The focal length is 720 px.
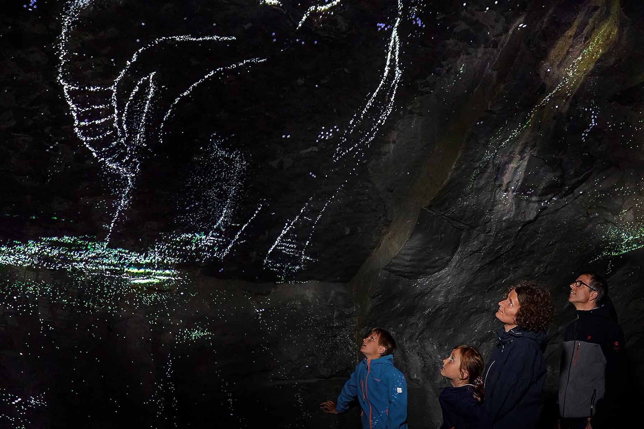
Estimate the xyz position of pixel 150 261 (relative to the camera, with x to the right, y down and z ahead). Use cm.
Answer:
(-98, 27, 431)

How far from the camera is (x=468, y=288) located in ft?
16.8

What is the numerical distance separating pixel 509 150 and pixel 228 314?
6.59ft

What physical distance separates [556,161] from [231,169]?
80.5 inches

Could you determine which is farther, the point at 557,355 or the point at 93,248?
the point at 557,355

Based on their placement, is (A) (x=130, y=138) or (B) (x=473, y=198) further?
(B) (x=473, y=198)

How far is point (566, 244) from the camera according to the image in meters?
5.08

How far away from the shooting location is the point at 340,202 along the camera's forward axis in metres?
4.43

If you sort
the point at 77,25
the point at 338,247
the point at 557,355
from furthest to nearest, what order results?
1. the point at 557,355
2. the point at 338,247
3. the point at 77,25

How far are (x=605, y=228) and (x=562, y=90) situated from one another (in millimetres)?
1402

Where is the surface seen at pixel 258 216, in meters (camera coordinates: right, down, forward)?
(-0.37, 0.01, 4.31)

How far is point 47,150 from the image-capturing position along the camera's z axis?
366 cm

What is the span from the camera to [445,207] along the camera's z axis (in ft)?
14.8

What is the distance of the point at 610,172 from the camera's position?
4669mm

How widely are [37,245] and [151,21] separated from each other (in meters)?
1.45

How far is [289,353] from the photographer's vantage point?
15.1 ft

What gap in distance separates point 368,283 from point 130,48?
2267mm

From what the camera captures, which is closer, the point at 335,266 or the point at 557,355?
the point at 335,266

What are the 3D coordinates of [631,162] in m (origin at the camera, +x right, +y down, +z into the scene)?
(2.09, -0.35, 4.65)

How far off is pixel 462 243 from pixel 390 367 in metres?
1.09

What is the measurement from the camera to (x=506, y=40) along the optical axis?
384cm

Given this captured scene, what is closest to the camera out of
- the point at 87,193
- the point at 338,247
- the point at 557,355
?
the point at 87,193

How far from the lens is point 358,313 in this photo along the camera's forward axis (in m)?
4.96
